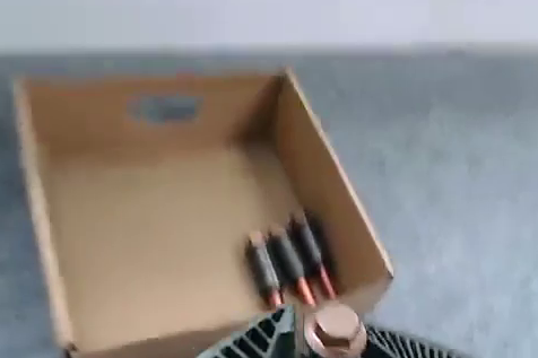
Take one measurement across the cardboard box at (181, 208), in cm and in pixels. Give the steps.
True size ~ 17.6 cm
Opposite edges: (38, 242), (342, 171)
Size in pixels = sqrt((342 - 38)**2 + (242 - 171)**2) = 312 px
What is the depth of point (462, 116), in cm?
51.0
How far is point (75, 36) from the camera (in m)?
0.418
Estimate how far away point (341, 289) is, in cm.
34.7
